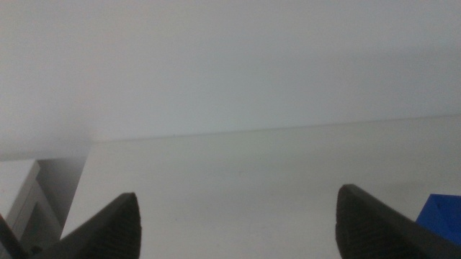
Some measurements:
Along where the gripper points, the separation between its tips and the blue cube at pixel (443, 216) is 0.210 m.
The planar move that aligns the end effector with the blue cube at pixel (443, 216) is 0.242 m right and 0.162 m down.
